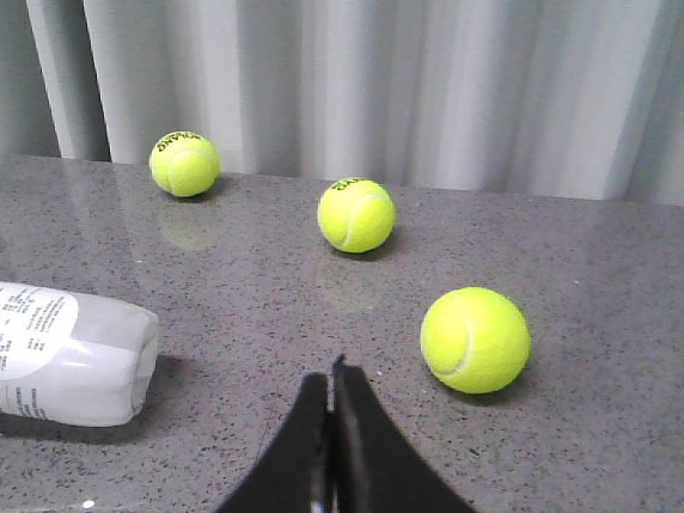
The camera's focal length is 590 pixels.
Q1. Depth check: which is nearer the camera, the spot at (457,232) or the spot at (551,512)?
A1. The spot at (551,512).

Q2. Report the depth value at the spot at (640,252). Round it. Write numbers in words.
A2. Fifty-four centimetres.

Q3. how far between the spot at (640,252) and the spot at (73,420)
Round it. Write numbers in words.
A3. Forty-eight centimetres.

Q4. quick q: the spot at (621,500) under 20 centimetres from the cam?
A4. No.

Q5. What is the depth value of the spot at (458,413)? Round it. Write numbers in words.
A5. Thirty-seven centimetres.

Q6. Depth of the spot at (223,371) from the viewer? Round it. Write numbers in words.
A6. Thirty-nine centimetres.

